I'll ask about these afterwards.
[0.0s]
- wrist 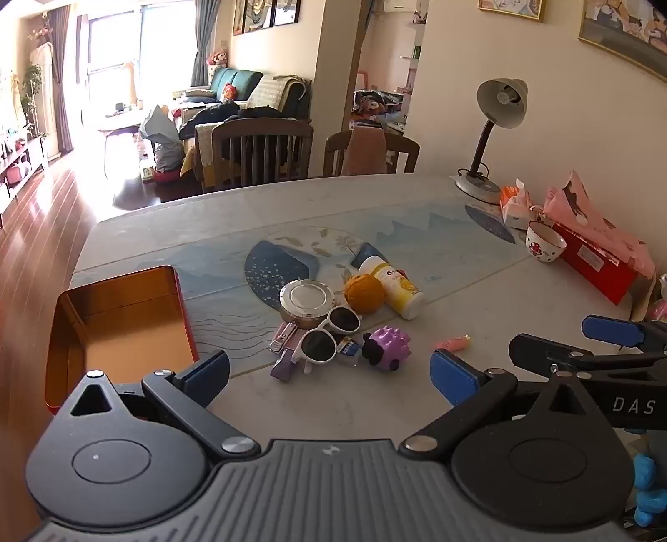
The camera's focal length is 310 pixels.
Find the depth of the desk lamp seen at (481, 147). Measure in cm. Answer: ~85.4 centimeters
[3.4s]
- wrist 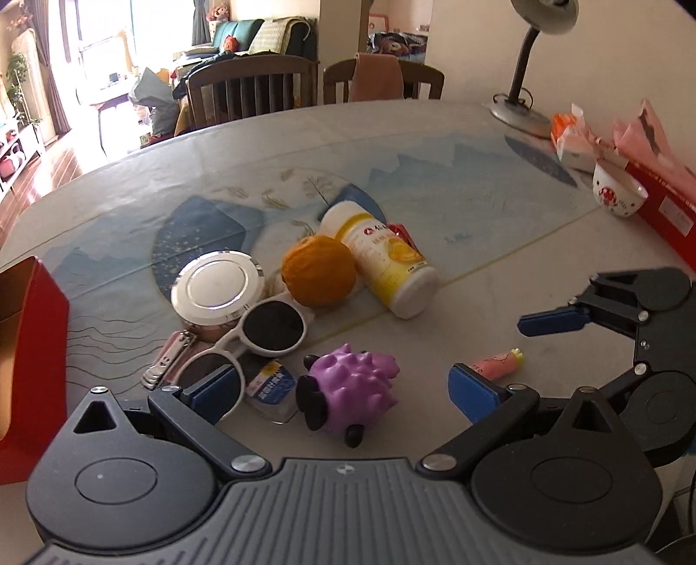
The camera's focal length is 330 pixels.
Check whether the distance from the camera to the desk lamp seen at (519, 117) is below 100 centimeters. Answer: yep
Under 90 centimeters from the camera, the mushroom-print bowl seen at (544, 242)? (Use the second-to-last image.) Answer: yep
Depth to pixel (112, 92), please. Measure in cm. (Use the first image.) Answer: ~300.7 centimeters
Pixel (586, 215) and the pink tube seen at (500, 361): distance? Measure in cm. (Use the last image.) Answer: ~35.0 centimeters
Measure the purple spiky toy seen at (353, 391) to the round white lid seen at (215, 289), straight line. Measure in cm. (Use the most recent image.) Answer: ~13.6 centimeters
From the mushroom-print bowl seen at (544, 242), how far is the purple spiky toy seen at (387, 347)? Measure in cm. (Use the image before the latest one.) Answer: ~50.7 centimeters
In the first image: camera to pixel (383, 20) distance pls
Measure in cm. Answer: ~369.3 centimeters
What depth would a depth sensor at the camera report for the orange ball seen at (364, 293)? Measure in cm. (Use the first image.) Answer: ~41.6 centimeters
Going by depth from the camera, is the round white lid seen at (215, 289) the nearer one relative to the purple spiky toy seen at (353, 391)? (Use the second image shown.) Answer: nope
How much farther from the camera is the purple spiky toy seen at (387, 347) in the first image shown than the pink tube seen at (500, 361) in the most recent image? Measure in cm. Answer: 13.3 centimeters
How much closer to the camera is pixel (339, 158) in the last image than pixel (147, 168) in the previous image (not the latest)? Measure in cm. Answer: 189.6 centimeters
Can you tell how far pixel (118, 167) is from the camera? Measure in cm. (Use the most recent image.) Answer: ~41.7 centimeters
